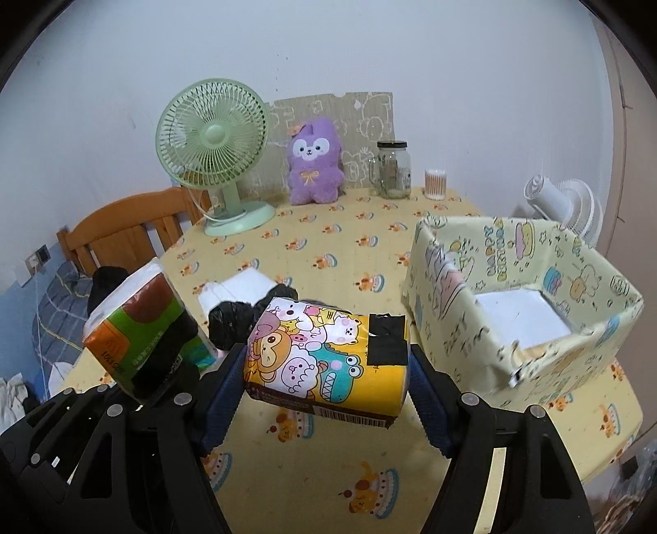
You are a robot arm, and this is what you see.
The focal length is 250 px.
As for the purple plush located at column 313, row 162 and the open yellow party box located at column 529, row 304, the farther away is the purple plush.
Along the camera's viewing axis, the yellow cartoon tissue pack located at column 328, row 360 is 10 centimeters out.
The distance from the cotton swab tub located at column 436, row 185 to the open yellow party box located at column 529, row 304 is 41 centimeters.
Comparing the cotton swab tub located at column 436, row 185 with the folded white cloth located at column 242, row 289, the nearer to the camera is the folded white cloth.
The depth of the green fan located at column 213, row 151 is 36 centimeters.
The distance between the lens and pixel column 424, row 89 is 49 centimeters.
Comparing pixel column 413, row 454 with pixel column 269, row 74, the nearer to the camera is pixel column 413, row 454.
